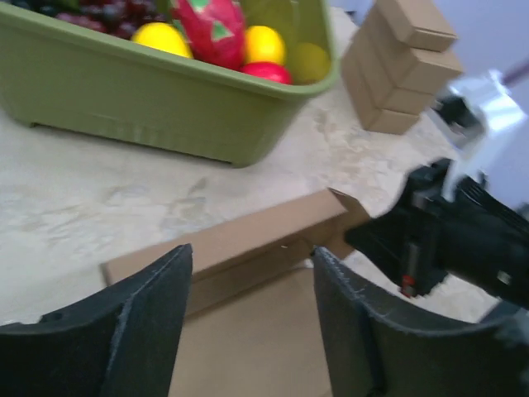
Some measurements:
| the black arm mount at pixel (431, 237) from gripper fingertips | 13.7 cm |
